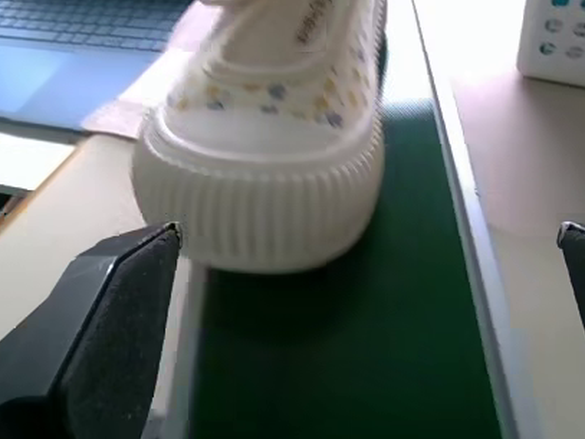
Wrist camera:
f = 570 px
distance camera to the surface at (138, 429): 3 inches
distance camera to the surface at (577, 75): 12 inches
distance camera to the surface at (201, 160): 6 inches
distance camera to the surface at (79, 300): 3 inches
distance camera to the surface at (582, 111): 11 inches
distance camera to the surface at (35, 56): 19 inches
